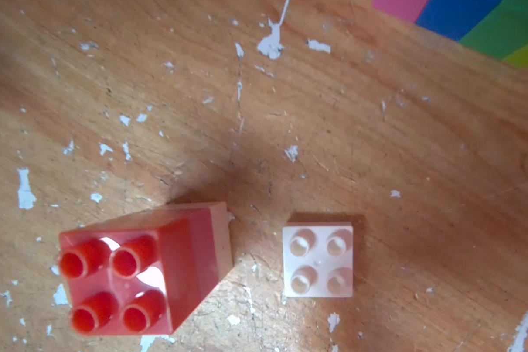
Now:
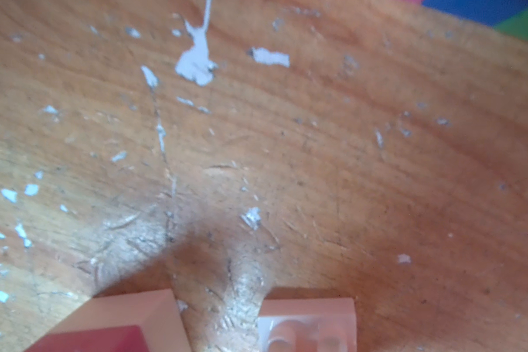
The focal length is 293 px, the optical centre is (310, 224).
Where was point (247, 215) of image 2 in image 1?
[289, 150]
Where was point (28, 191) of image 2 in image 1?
[138, 119]
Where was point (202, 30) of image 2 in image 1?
[278, 25]
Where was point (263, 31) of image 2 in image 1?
[316, 30]
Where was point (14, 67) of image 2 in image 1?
[152, 35]
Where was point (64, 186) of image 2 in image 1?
[165, 117]
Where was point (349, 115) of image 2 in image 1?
[365, 88]
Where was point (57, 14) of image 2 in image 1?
[188, 6]
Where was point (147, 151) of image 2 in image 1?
[228, 99]
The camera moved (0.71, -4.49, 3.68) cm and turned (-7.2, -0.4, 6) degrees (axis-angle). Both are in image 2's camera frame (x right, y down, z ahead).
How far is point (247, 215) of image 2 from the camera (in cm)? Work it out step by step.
Same point in image 1: (289, 150)
Lens distortion: small
Corrected for the turn = (289, 150) rotated by (7.2, 0.4, -6) degrees = (280, 112)
Parallax in y = 112 − 215 = -103 px
Pixels from centre = 112 − 224 = -112 px
Depth = (focal length × move down − pixels from centre × move ahead) ÷ parallax = (293 × (-4.49) − (-112) × 3.68) ÷ (-103) = (-1315.57 − (-412.16)) ÷ (-103) = -903.41 ÷ (-103) = 8.8 cm
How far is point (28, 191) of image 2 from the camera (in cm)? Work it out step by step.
Same point in image 1: (138, 119)
Lens distortion: small, but non-square pixels can throw off triangulation
Estimated depth ≈ 9.6 cm
